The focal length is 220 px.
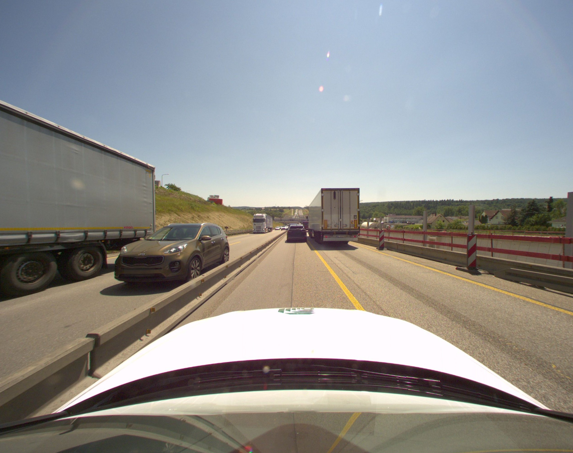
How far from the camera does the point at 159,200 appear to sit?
9.83 meters

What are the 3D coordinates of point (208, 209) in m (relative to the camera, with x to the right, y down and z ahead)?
(-18.37, -3.86, 52.80)

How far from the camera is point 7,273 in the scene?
4.81 m

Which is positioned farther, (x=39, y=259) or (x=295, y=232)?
(x=295, y=232)

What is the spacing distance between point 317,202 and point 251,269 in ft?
35.6

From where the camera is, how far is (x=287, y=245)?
55.0 ft

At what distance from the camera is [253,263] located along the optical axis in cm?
883

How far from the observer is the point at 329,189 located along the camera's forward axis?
1454cm

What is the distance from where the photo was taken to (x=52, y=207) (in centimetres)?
551

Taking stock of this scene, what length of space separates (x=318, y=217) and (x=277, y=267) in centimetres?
985

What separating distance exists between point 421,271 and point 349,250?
622 cm

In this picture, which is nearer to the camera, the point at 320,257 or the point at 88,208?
the point at 88,208

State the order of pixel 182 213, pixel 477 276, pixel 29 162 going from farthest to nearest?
pixel 182 213, pixel 477 276, pixel 29 162

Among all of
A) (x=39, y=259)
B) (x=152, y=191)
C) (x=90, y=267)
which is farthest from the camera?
(x=152, y=191)

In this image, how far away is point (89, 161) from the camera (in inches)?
262

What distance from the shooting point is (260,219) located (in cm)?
4679

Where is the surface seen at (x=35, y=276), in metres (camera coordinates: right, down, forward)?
(-5.86, 1.15, 5.36)

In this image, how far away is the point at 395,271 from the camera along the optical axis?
273 inches

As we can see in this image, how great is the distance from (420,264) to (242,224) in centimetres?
6123

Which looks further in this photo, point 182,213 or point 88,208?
point 182,213

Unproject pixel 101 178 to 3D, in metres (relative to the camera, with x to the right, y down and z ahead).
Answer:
(-5.57, -1.42, 6.82)

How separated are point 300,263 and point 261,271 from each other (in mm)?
1999

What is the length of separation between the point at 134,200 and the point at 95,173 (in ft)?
5.70
